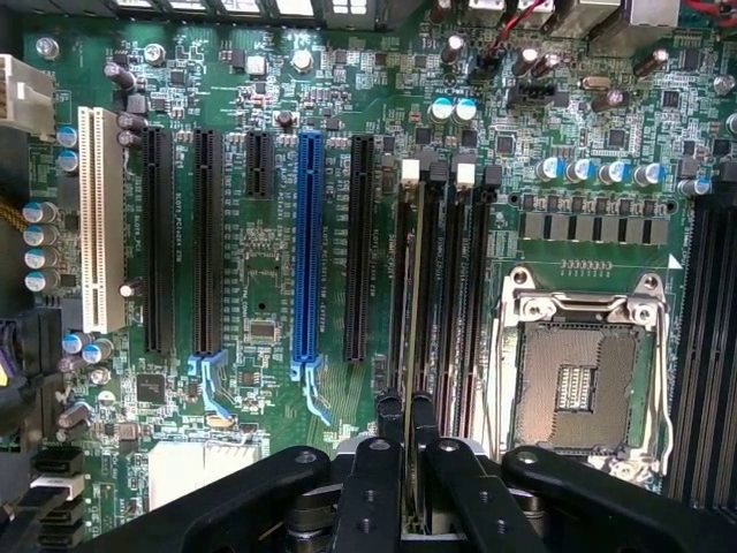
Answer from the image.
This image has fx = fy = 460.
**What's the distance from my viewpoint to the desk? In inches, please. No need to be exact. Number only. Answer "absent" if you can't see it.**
absent

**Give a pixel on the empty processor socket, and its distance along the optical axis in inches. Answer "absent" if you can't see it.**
column 583, row 386, 8 in

